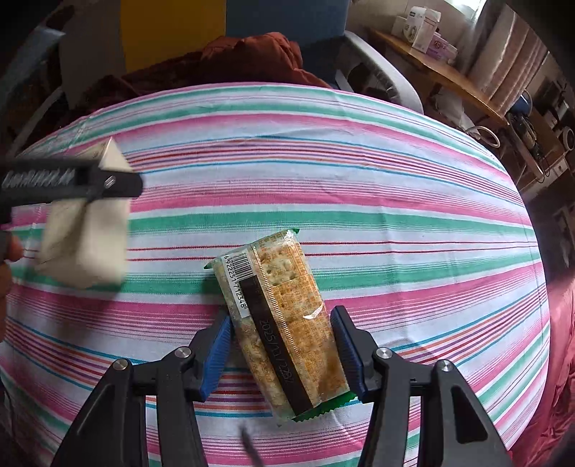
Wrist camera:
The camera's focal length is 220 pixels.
Input: Width of the snack packet please. [meters]
Output: 0.047
Input: What's the camera's distance to the snack packet in meters?
Output: 0.104
